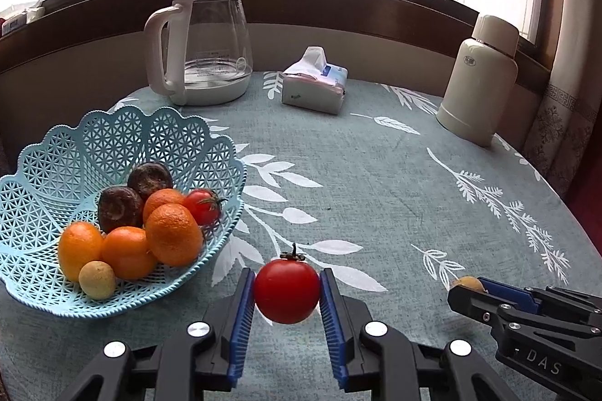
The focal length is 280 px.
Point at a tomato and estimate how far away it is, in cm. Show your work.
Location: (286, 290)
Opposite edges: (259, 310), (314, 270)
Span in the image = sqrt((314 - 259)**2 + (310 - 270)**2) = 68 px
True span ~ 2.8 cm
Depth = focal length * true span / span in the image = 280 * 2.8 / 68 = 11.5 cm
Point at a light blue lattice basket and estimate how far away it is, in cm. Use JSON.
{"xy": [60, 177], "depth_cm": 20.3}
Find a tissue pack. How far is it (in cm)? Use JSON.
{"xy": [314, 84], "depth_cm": 38.9}
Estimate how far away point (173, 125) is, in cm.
25.0
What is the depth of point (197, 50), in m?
0.362
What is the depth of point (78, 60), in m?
0.493
